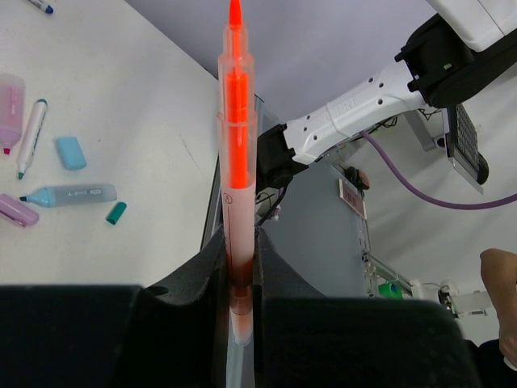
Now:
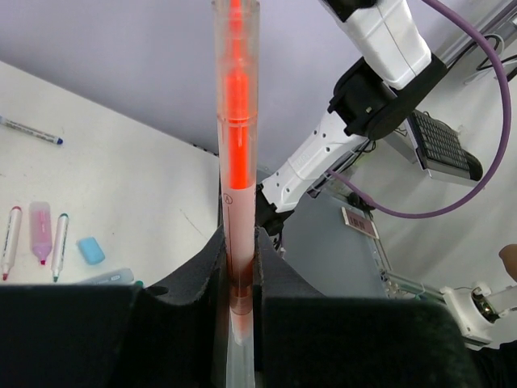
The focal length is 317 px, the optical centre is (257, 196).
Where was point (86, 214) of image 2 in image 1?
[70, 108]
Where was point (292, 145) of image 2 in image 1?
[309, 99]
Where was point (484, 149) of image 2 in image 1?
[493, 155]
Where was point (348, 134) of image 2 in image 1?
[411, 90]
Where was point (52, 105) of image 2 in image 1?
out of view
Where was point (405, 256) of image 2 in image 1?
[377, 242]
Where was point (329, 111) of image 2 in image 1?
[397, 60]
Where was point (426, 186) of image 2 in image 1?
[425, 176]
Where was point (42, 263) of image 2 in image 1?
[5, 151]
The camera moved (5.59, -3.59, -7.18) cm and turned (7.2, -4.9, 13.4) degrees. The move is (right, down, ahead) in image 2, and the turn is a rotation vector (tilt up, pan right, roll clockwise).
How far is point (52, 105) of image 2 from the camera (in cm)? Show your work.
Match in image 1: out of view, so can't triangulate
Estimated depth ~ 61.8 cm
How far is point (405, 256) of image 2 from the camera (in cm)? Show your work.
Match in image 1: (377, 242)
Lens distortion: small
Corrected for the turn = (377, 242) rotated by (-7.2, 4.9, -13.4) degrees = (425, 251)
Disparity in x = 425 - 405 = 20 px
Pixels from centre = 425 - 257 = 168 px
Depth = (focal length * move right - pixels from centre * move ahead) / disparity = (317 * 5.59 - 168 * (-7.18)) / 20 = (1772.03 - (-1206.24)) / 20 = 2978.27 / 20 = 148.9 cm
